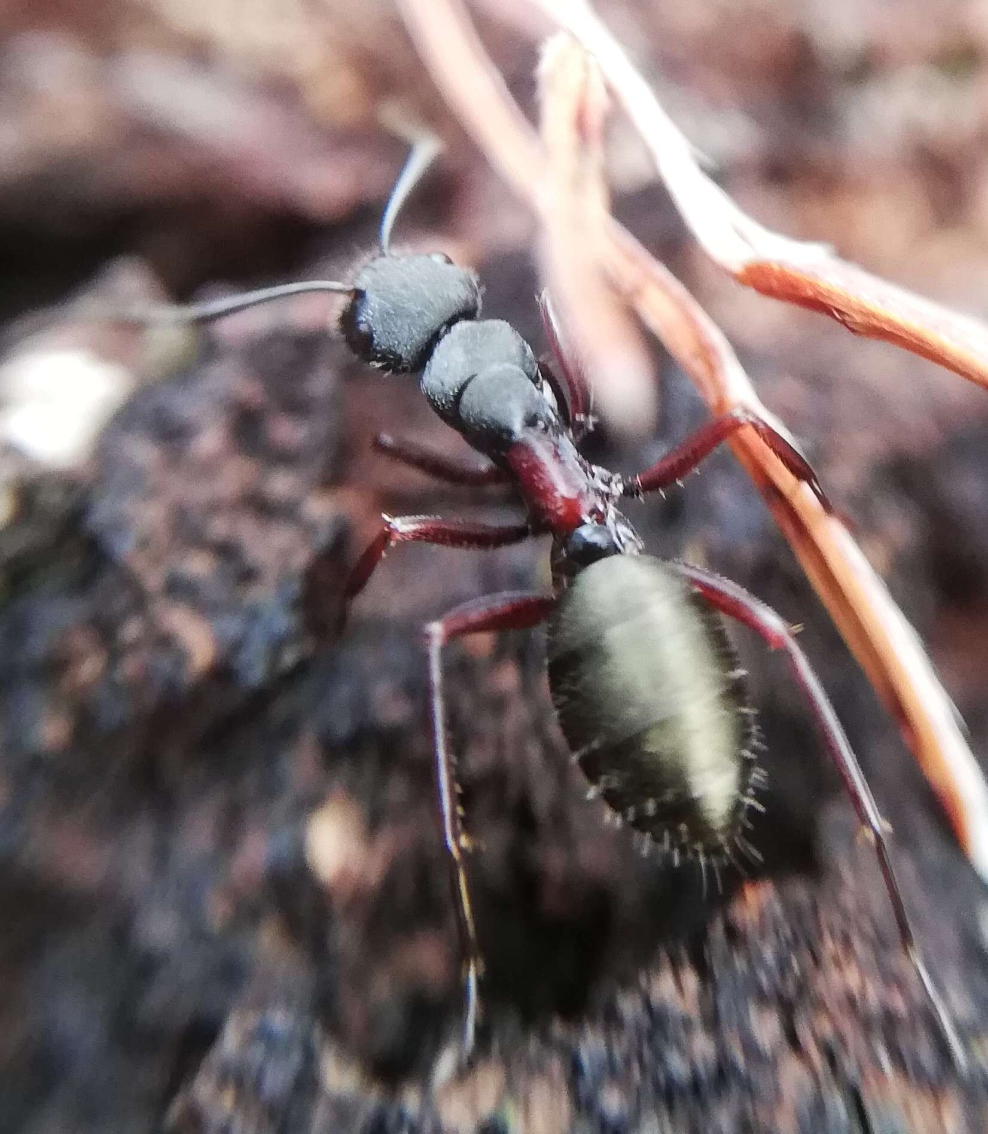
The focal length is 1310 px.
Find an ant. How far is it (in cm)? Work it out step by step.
Position in the image: (603, 575)
Opposite edges: (384, 215), (963, 1065)
Span in the image = sqrt((963 - 384)**2 + (1065 - 215)**2) = 1028 px
True span ~ 1.5 cm
Depth = focal length * true span / span in the image = 1310 * 1.5 / 1028 = 1.9 cm
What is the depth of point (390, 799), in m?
0.02
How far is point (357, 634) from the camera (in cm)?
1.9
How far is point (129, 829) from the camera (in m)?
0.02
